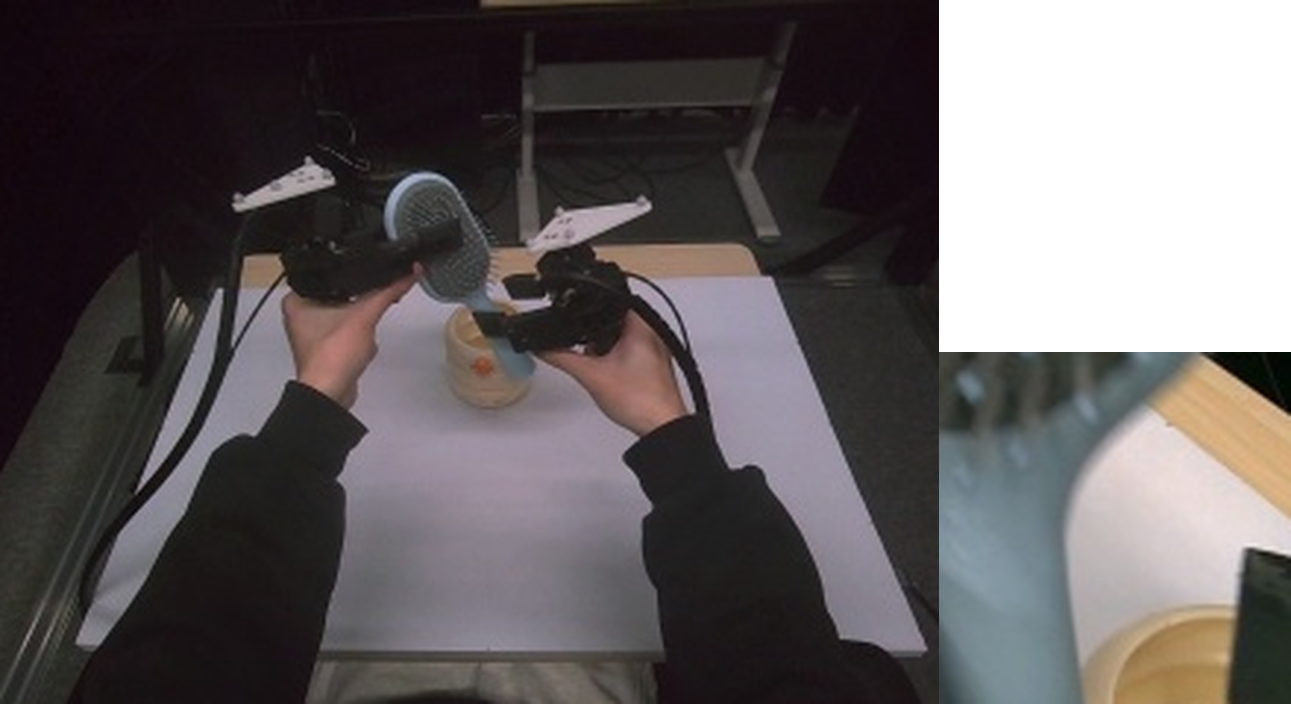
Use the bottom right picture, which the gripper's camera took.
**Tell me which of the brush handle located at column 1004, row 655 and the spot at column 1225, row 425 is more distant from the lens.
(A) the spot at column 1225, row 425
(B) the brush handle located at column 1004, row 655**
(A)

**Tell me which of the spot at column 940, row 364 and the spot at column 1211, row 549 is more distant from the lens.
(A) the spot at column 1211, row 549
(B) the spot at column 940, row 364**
(A)

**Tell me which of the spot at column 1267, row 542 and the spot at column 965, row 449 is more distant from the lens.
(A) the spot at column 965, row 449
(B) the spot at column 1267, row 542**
(B)

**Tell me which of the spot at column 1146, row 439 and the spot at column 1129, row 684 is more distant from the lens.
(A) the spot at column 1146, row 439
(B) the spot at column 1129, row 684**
(A)

